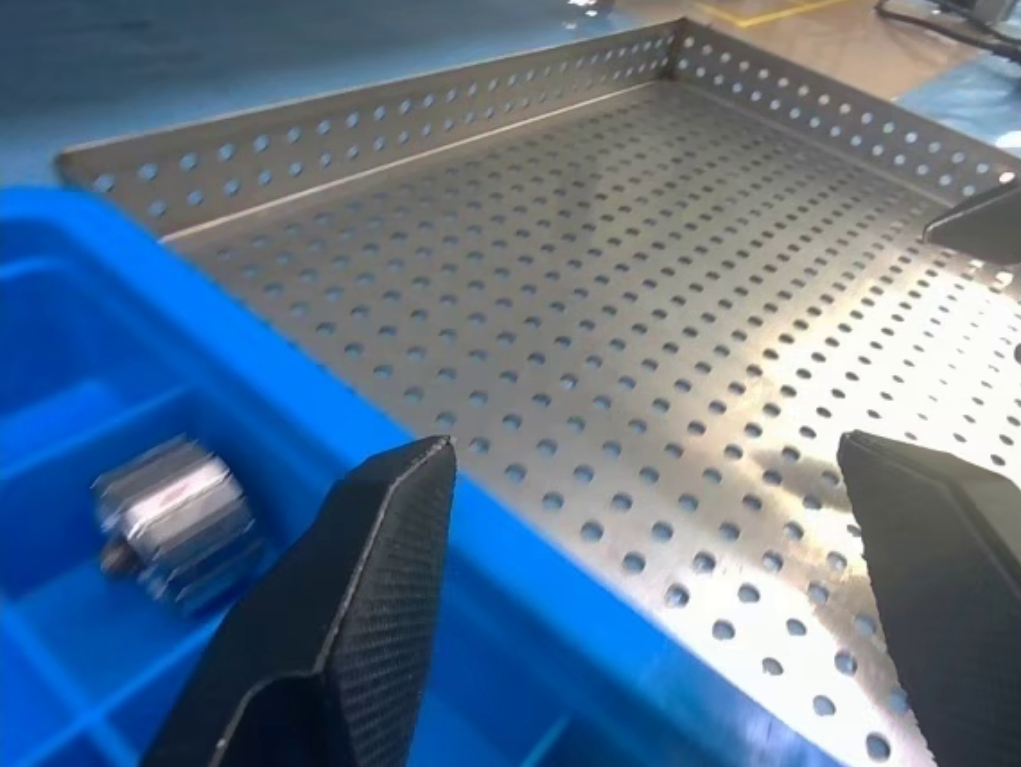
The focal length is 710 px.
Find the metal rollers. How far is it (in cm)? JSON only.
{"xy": [171, 511], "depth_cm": 14.7}
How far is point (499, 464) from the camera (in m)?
0.217
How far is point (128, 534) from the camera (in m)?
0.149
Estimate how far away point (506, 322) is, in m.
0.268
